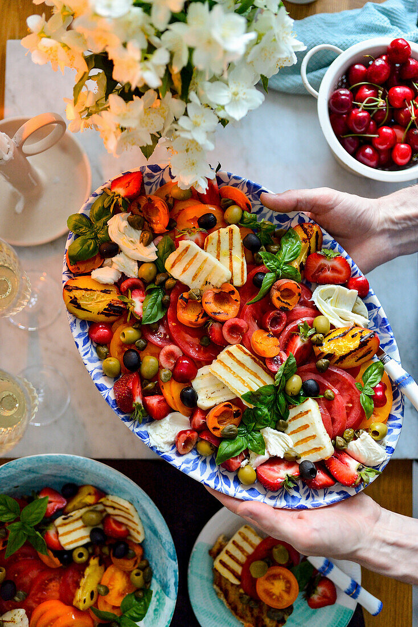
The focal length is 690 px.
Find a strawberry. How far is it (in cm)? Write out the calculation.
Location: (348, 469)
Edge pixels: (325, 459), (369, 478)
Span in pixels = √((369 − 325)² + (478 − 459)²) = 48 px
Physical span ≈ 4.7 cm
Depth = focal length × physical span ÷ span in pixels = 690 × 4.7 ÷ 48 = 67.6 cm
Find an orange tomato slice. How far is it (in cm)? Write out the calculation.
Location: (278, 587)
Edge pixels: (266, 572), (291, 604)
Span in pixels = √((291 − 266)² + (604 − 572)²) = 41 px
Physical span ≈ 4.5 cm
Depth = focal length × physical span ÷ span in pixels = 690 × 4.5 ÷ 41 = 75.7 cm
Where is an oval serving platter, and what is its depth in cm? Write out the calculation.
Location: (208, 463)
Edge pixels: (107, 182), (320, 506)
Span in pixels = √((320 − 107)² + (506 − 182)²) = 388 px
Physical span ≈ 38.6 cm
Depth = focal length × physical span ÷ span in pixels = 690 × 38.6 ÷ 388 = 68.6 cm
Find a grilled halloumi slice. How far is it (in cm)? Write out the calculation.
Location: (196, 267)
Edge pixels: (168, 255), (229, 281)
Span in pixels = √((229 − 168)² + (281 − 255)²) = 66 px
Physical span ≈ 6.4 cm
Depth = focal length × physical span ÷ span in pixels = 690 × 6.4 ÷ 66 = 66.9 cm
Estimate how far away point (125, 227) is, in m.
0.681
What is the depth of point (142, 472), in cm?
80.7
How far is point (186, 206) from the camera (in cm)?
70.3
